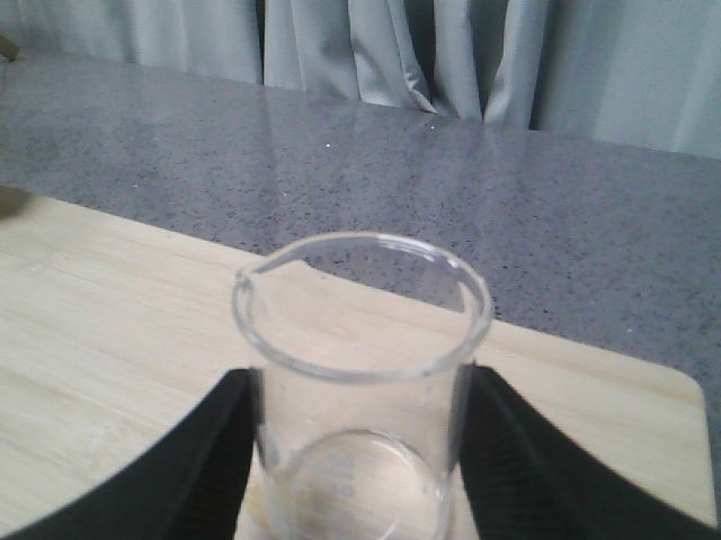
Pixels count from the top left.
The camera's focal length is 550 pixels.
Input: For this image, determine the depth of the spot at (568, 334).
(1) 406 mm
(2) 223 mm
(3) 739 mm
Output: (2) 223 mm
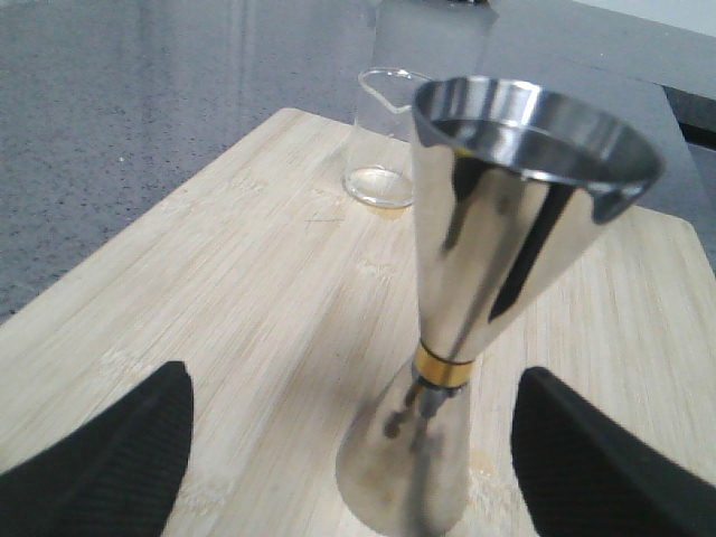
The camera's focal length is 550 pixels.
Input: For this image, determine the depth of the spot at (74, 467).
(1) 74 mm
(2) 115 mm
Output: (1) 74 mm
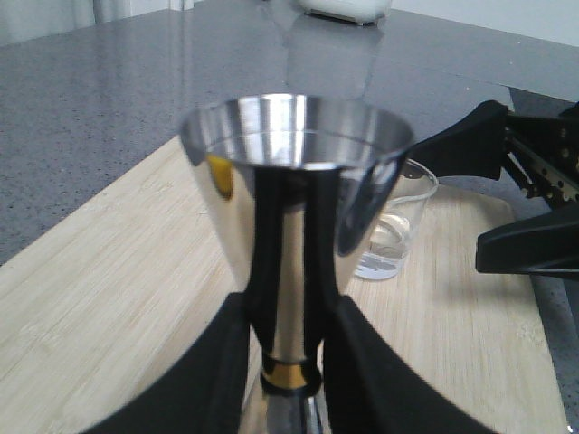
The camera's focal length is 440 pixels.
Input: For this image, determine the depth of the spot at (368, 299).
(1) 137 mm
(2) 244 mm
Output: (2) 244 mm
